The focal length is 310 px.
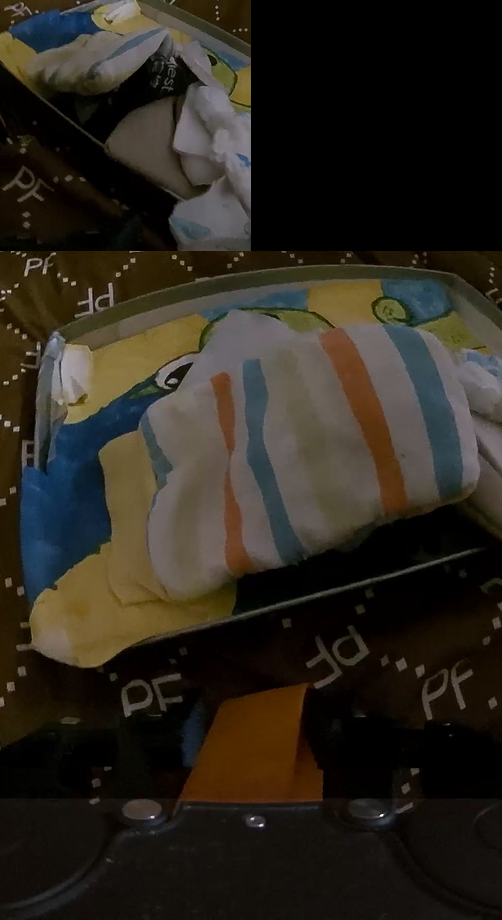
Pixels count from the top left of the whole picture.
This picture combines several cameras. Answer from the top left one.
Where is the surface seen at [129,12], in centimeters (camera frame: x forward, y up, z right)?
(40.8, 15.3, -0.1)

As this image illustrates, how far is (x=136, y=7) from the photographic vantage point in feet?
1.346

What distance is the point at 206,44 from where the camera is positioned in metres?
0.370

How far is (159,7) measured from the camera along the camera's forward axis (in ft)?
1.321

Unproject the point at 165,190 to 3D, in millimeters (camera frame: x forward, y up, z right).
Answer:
(178, -37, 23)

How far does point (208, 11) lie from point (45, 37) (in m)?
0.218

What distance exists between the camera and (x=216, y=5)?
0.398 meters

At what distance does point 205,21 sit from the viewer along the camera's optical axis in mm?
374

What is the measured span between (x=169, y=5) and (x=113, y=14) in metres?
0.076

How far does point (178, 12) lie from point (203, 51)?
75 millimetres

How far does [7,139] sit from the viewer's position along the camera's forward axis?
0.748 feet

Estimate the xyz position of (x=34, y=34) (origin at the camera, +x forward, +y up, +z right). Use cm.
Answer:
(32.9, 10.0, -10.5)

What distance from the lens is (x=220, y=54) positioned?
36.0cm

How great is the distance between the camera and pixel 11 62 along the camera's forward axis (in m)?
0.287

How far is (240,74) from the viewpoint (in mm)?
338
